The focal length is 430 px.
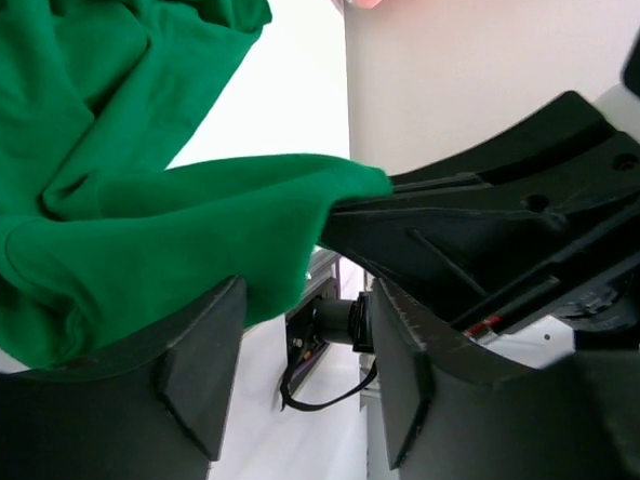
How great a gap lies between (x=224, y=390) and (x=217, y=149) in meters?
0.294

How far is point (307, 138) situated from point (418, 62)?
0.299 metres

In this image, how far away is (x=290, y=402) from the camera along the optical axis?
0.510 metres

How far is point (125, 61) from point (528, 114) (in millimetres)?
641

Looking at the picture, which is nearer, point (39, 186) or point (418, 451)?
point (418, 451)

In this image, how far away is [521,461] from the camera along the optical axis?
0.142 feet

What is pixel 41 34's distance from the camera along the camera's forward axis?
0.682 feet

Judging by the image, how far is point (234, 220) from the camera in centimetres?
14.3

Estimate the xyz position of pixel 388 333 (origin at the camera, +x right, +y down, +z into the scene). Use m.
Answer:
(0.017, 0.023, 0.107)

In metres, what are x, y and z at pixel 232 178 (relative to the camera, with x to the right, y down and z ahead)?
(-0.034, -0.024, 0.166)

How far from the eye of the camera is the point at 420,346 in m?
0.084

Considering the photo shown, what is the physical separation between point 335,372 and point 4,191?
2.028 feet

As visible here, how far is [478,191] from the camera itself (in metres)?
0.156

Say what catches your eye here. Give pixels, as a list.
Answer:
- green cloth (124, 192)

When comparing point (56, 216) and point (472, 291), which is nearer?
point (472, 291)

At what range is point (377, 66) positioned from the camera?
762 mm

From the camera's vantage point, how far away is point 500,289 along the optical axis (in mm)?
167

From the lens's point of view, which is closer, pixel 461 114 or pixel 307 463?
pixel 307 463
